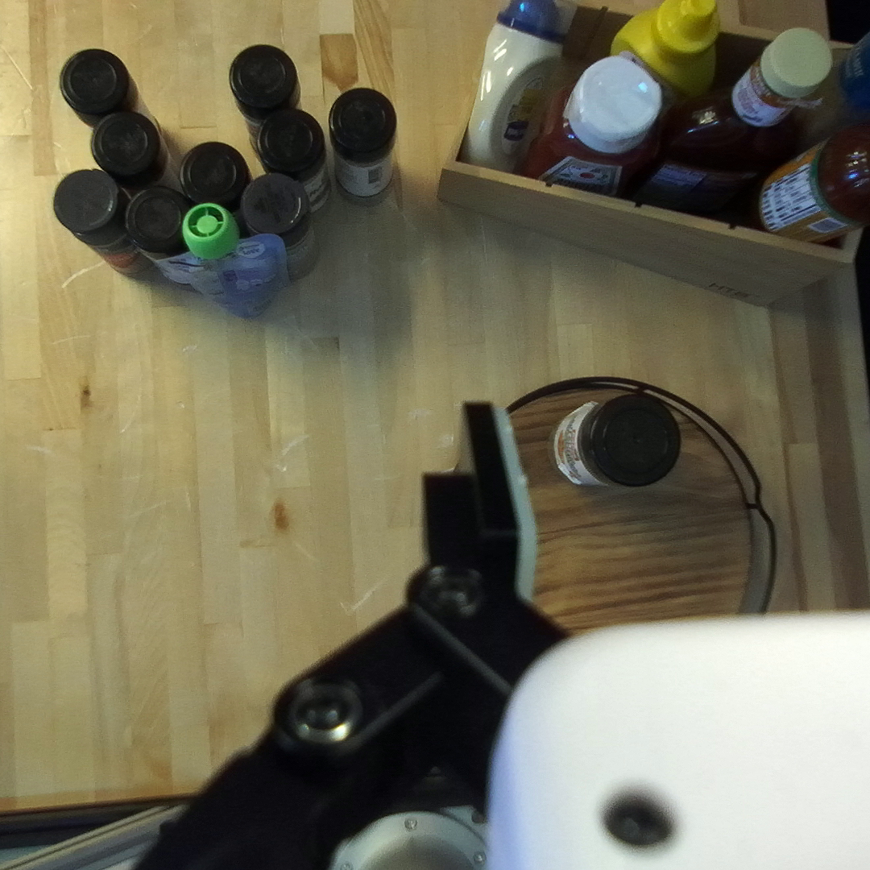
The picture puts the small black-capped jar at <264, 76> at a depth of fifty-five centimetres.
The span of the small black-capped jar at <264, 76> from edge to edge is four centimetres.
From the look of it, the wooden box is fifty-nine centimetres from the camera.
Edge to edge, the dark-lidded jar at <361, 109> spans four centimetres.
